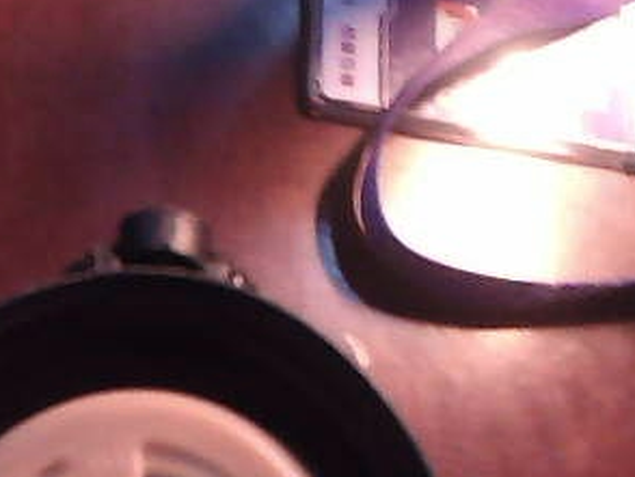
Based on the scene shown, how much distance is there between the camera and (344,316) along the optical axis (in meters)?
0.23

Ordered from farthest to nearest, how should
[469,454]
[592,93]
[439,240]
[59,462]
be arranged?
[592,93] > [439,240] > [469,454] > [59,462]

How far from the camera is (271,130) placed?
0.800 ft

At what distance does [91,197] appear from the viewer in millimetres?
222

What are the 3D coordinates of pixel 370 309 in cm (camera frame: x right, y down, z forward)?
(1.2, 1.6, 23.1)

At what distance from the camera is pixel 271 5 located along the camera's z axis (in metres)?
0.26

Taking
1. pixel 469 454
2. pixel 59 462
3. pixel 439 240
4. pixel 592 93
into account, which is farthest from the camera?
pixel 592 93

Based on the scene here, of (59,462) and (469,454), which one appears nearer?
(59,462)

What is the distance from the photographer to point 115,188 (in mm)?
225

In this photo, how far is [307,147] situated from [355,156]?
1.2 centimetres

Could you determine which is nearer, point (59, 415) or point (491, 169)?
point (59, 415)

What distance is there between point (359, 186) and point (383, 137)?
0.01 m

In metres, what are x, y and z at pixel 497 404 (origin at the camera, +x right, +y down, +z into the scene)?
(0.040, 0.037, 0.231)

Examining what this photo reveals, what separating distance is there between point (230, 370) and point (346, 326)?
0.432 feet

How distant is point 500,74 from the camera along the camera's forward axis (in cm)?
26.6

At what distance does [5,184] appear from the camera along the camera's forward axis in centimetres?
21.7

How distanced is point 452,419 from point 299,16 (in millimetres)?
111

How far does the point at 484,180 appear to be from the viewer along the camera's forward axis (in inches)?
10.10

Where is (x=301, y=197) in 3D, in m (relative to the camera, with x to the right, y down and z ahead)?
(-0.004, -0.010, 0.238)

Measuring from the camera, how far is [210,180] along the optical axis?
233mm

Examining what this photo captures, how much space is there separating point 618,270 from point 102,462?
193 mm

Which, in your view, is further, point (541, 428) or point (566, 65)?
point (566, 65)

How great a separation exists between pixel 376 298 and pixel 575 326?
0.05m
